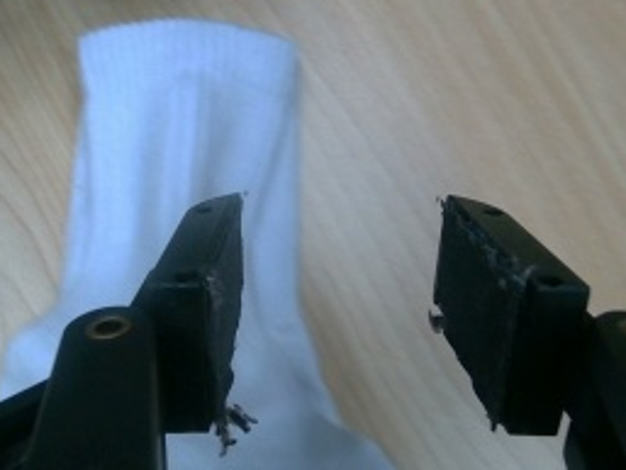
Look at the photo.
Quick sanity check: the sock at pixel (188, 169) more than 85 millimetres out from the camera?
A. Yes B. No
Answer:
A.
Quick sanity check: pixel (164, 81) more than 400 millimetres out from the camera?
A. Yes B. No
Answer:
B.
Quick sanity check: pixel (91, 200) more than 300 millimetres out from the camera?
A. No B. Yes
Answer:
A.
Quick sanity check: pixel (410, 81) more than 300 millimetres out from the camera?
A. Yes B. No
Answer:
B.
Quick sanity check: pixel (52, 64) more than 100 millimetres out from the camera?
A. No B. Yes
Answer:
B.
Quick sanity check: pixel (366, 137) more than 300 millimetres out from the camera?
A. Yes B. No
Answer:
B.
